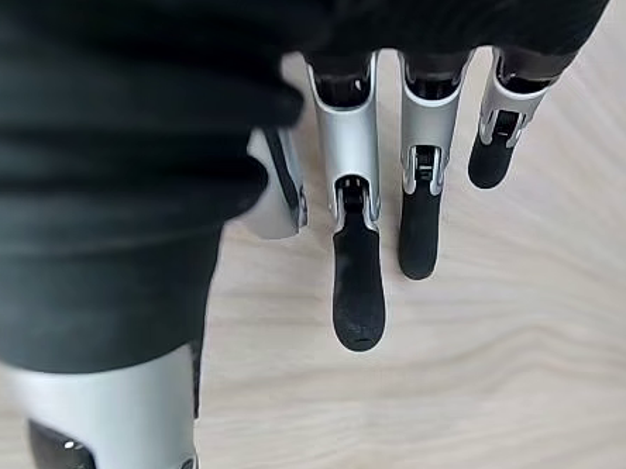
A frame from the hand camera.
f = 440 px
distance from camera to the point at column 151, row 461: 6.8 centimetres
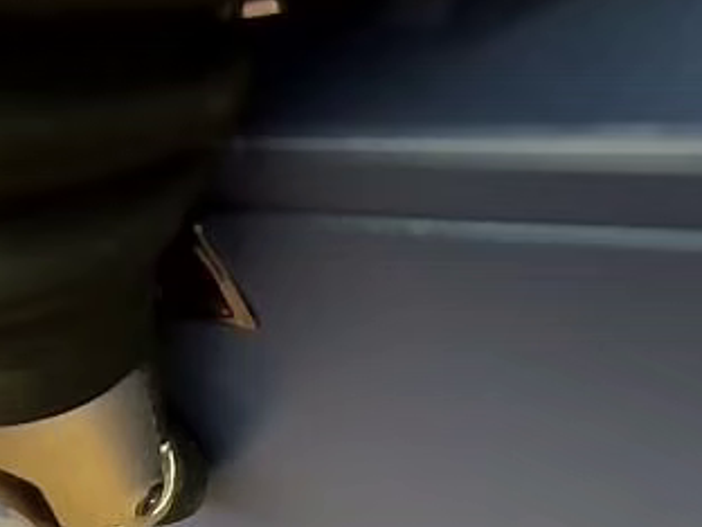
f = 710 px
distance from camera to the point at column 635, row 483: 7.8 centimetres
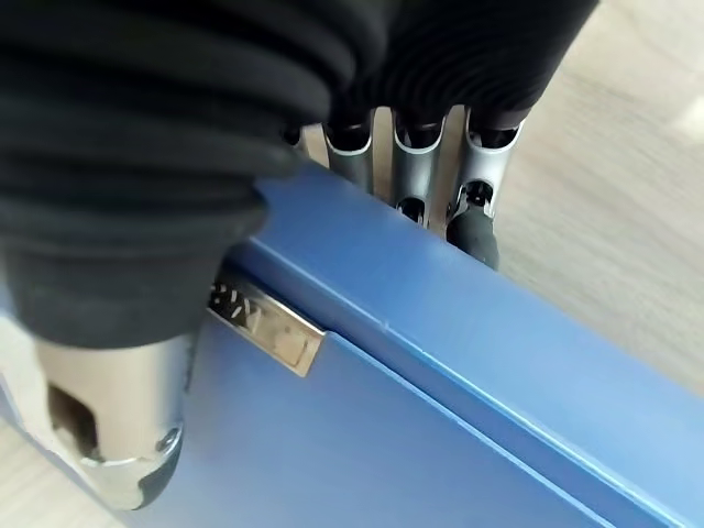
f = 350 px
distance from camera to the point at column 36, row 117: 4.0 centimetres
